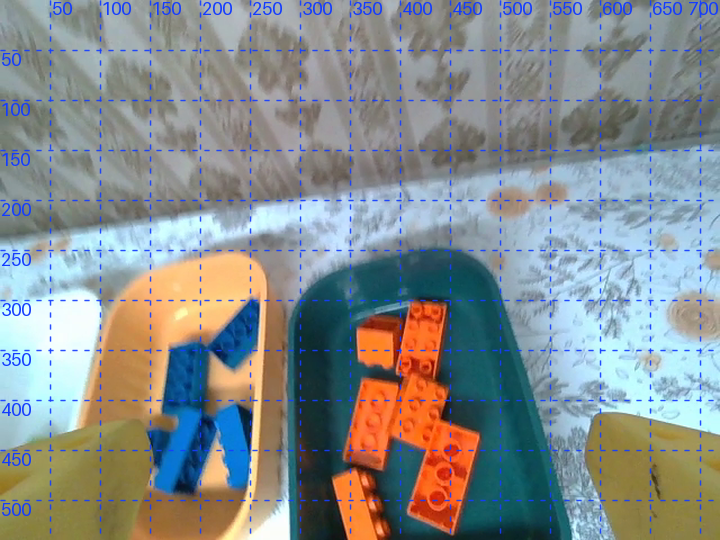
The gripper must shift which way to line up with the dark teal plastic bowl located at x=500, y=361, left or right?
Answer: right
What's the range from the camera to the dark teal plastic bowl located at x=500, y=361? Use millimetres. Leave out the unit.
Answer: 328
